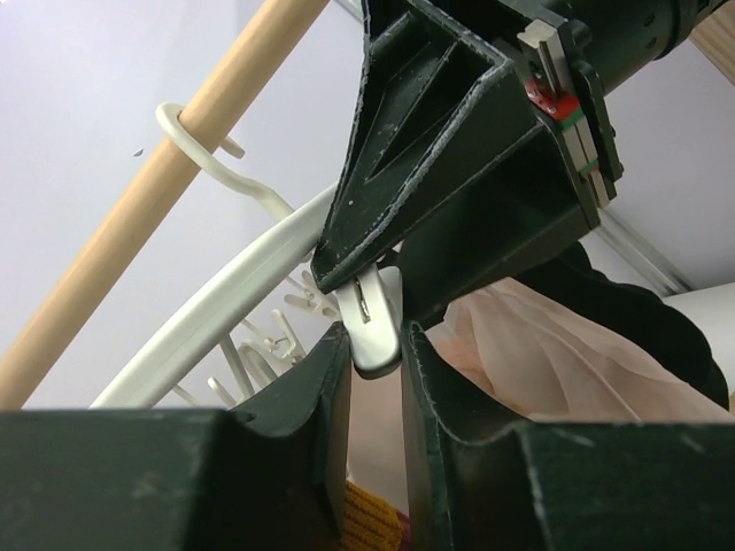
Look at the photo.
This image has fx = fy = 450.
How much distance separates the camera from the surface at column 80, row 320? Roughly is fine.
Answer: 12 inches
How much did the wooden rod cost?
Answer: Can't tell from the photo.
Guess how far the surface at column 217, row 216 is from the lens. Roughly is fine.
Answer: 22 inches
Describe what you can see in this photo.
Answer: The photo seems to be taken from a gripper, with its two dark fingers at the bottom closed around a small white piece. Behind it, a white plastic hanger hooks over a light wooden rod, and another black gripper-like device reaches in from the upper right. Sheer pale pink material and a pale wall or panel are in the background.
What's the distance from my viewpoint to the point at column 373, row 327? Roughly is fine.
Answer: 5 inches
